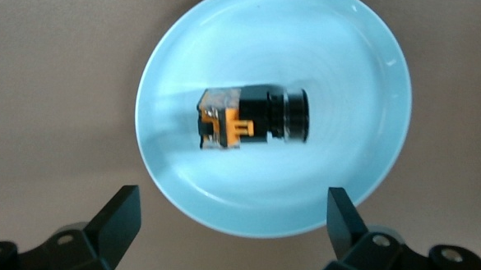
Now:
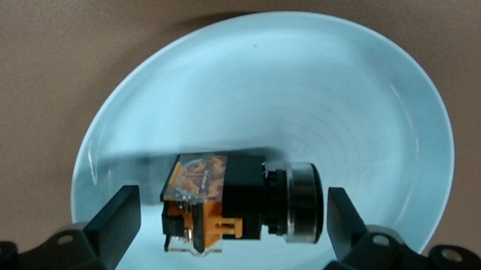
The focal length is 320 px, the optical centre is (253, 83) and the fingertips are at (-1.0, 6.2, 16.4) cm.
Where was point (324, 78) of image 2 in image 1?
[310, 30]
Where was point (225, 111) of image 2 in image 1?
[239, 55]
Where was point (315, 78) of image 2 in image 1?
[303, 30]
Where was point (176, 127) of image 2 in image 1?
[204, 69]
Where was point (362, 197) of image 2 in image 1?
[345, 125]
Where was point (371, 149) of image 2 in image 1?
[350, 86]
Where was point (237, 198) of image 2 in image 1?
[249, 108]
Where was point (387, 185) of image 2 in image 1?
[365, 115]
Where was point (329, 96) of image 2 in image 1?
[315, 44]
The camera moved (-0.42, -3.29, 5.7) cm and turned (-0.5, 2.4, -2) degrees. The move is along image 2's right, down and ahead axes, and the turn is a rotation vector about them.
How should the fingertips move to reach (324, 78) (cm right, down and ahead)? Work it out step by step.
Same point in image 1: (310, 30)
Lens distortion: small
With the camera's turn undone = (310, 30) rotated by (0.5, -2.4, 2) degrees = (298, 29)
Parallax in y = 29 − 78 = -49 px
Pixels from centre = 29 − 83 = -54 px
Depth = (focal length × move down − pixels from centre × move ahead) / parallax = (320 × (-3.29) − (-54) × 5.7) / (-49) = (-1052.8 − (-307.8)) / (-49) = -745 / (-49) = 15.2 cm
Right of the camera = (x − centre x) × depth / focal length = (324 − 253) × 15.2 / 320 = 3.4 cm
Down from the camera = (y − centre y) × depth / focal length = (78 − 83) × 15.2 / 320 = -0.2 cm
Offset = (right, down, depth) − fingertips = (3.4, -0.2, 15.2) − (-1.0, 6.2, 16.4) = (4.4, -6.4, -1.2) cm
Would closing now pinch that exact spot? no
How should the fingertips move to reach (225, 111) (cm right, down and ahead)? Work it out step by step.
Same point in image 1: (239, 55)
Lens distortion: small
With the camera's turn undone = (239, 55) rotated by (0.5, -2.4, 2) degrees = (227, 51)
Parallax in y = 51 − 111 = -60 px
Pixels from centre = 51 − 83 = -32 px
Depth = (focal length × move down − pixels from centre × move ahead) / parallax = (320 × (-3.29) − (-32) × 5.7) / (-60) = (-1052.8 − (-182.4)) / (-60) = -870.4 / (-60) = 14.5 cm
Right of the camera = (x − centre x) × depth / focal length = (225 − 253) × 14.5 / 320 = -1.3 cm
Down from the camera = (y − centre y) × depth / focal length = (111 − 83) × 14.5 / 320 = 1.3 cm
Offset = (right, down, depth) − fingertips = (-1.3, 1.3, 14.5) − (-1.0, 6.2, 16.4) = (-0.3, -4.9, -1.9) cm
Would closing now pinch that exact spot? no
